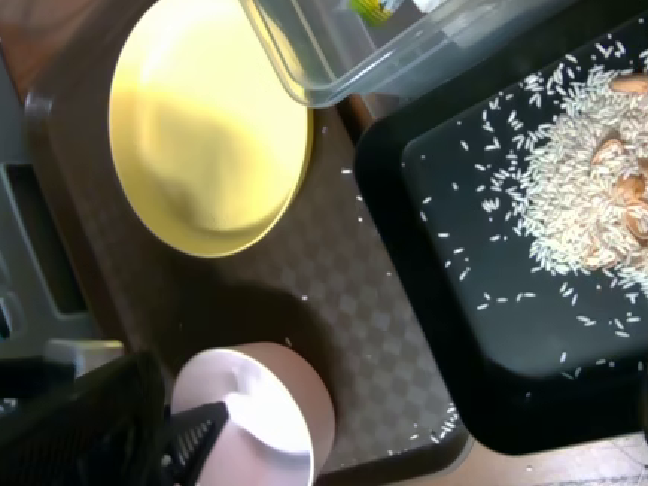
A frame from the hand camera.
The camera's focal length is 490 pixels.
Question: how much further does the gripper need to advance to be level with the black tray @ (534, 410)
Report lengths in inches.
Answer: 5.1 in

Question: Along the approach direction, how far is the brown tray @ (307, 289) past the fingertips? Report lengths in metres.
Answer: 0.209 m

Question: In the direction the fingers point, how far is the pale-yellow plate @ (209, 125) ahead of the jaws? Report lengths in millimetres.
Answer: 274 mm

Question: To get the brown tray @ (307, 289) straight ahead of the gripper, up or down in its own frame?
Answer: Down

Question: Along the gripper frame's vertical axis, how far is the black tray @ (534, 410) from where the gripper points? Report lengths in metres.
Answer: 0.140 m down

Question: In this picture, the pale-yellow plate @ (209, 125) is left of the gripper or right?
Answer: Left

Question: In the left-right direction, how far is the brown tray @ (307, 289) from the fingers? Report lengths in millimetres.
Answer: 61 mm left

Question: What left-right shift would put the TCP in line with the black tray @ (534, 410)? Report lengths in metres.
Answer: 0.077 m right

